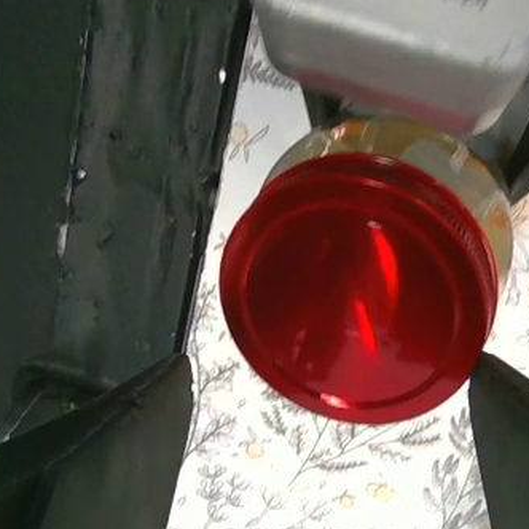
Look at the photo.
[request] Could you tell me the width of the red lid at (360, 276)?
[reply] 6.0 cm.
